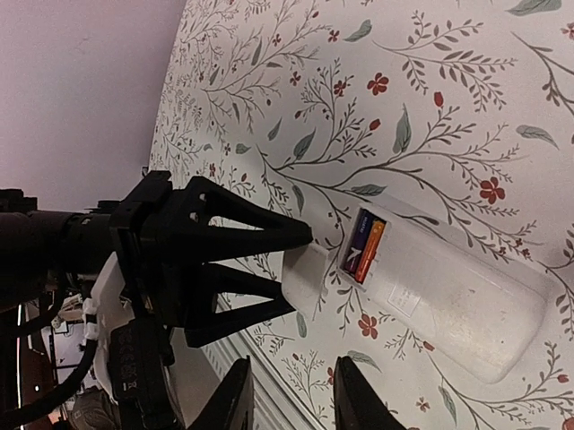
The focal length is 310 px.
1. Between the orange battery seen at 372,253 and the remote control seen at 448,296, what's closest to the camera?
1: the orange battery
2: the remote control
2
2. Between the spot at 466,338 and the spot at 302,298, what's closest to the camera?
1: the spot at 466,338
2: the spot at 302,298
1
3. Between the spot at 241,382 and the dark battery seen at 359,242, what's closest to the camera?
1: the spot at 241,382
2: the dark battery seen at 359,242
1
